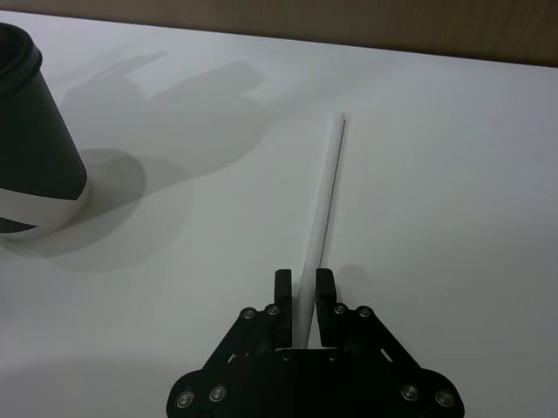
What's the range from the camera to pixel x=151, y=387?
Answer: approximately 15.5 cm
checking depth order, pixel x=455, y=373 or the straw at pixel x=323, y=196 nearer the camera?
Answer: pixel x=455, y=373
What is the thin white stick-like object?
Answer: It looks like a white paper or plastic straw.
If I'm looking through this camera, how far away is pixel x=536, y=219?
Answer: approximately 20.8 cm
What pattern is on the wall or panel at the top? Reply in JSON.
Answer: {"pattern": "wood grain"}
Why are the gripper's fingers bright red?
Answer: They're black, not red.
